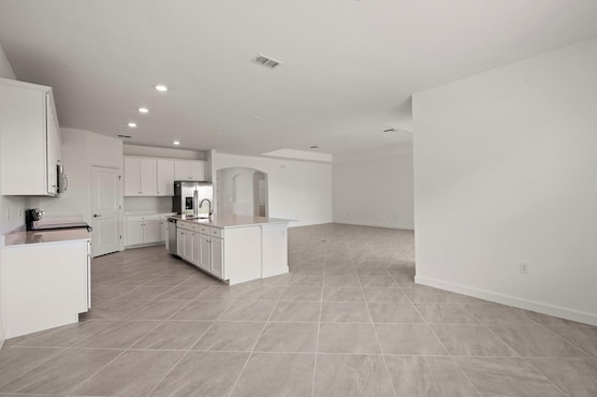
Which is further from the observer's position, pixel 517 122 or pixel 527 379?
pixel 517 122

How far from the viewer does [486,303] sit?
9.49 feet

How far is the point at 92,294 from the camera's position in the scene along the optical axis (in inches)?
145

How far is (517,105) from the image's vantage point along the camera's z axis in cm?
270

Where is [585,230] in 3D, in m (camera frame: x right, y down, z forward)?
(2.79, 0.31, 2.31)

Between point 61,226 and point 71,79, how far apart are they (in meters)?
1.96

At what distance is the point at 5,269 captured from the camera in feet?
8.50

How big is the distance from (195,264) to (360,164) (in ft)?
24.4

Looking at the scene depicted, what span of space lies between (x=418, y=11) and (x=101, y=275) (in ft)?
18.5

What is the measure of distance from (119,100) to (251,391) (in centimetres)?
420

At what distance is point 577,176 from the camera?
7.70ft

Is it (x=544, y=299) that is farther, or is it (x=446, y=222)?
(x=446, y=222)

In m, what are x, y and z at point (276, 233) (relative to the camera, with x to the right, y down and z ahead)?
(-0.33, 0.57, 4.30)

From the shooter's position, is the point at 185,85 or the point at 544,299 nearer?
the point at 544,299

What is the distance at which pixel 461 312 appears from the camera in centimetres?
269

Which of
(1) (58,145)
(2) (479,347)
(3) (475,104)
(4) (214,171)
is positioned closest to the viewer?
(2) (479,347)

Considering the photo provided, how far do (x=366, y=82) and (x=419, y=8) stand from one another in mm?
1320

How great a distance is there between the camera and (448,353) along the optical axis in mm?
2013

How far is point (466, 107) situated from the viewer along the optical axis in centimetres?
309

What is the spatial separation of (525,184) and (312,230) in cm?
712

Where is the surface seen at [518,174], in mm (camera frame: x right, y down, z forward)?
(2443, -267, 2699)

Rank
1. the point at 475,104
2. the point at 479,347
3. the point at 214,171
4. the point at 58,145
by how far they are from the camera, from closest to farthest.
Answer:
1. the point at 479,347
2. the point at 475,104
3. the point at 58,145
4. the point at 214,171

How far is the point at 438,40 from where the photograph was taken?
234 centimetres
